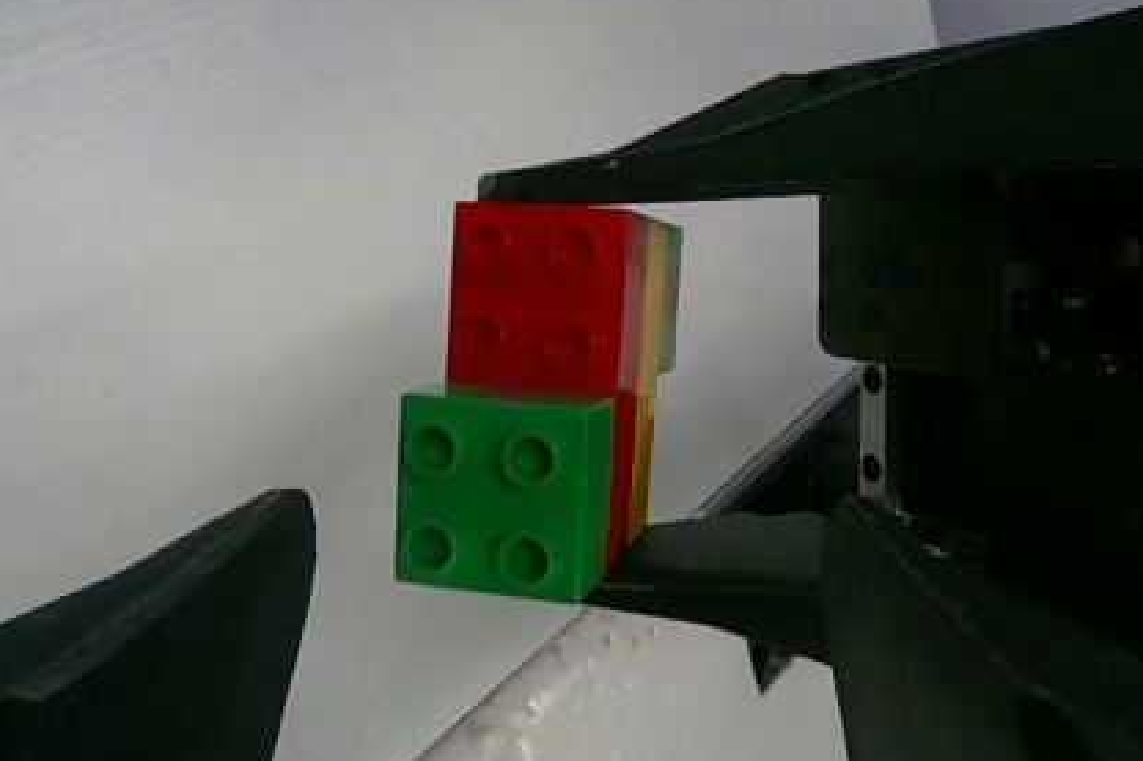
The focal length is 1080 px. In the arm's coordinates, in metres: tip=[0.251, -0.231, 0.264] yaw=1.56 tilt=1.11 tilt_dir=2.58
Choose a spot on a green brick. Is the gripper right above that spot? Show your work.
Green brick: pixel (504, 479)
Where the gripper would land: (437, 499)
Gap right in the image: about 0.006 m
Gap up in the image: about 0.003 m
Image right, in the arm's axes = (cos(yaw), sin(yaw)) = (cos(1.56), sin(1.56)) = (0.011, 1.000)
Image up, in the arm's axes = (-sin(yaw), cos(yaw)) = (-1.000, 0.011)
Move = gap right * image right + gap up * image up = 0.006 * (0.011, 1.000) + 0.003 * (-1.000, 0.011) = (-0.003, 0.006) m
Target = tip + move = (0.251, -0.231) + (-0.003, 0.006) = (0.248, -0.225) m
Distance to move = sqrt((-0.003)^2 + 0.006^2) = 0.007 m
Lined up (within 0.02 m)? 0.007 < 0.02, so yes
